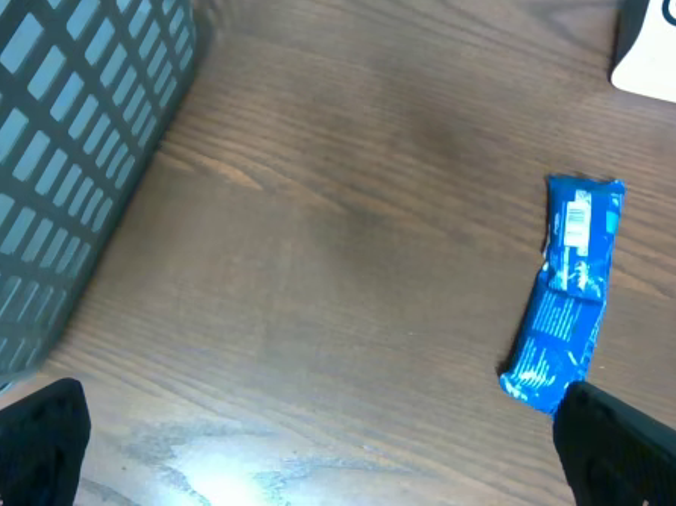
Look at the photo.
<question>what depth is the blue wrapper at x=569, y=296 at
I need it in centimeters.</question>
<answer>37.6 cm</answer>
<question>Quick one: is the blue wrapper at x=569, y=296 leftward of the tool tip?</question>
<answer>no</answer>
